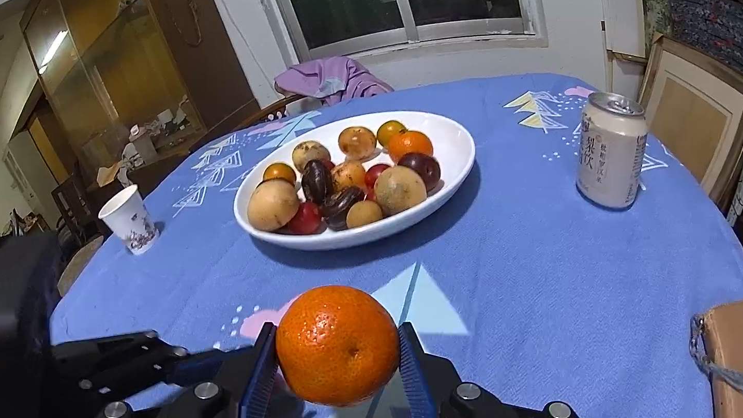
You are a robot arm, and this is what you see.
**How wide is the mandarin seen at [337, 345] from the gripper's point of view, in centimetres? Roughly is fine.**
4

**Where along the depth axis is the mandarin seen at [337, 345], counting from the camera, in centimetres? Roughly is fine.**
10

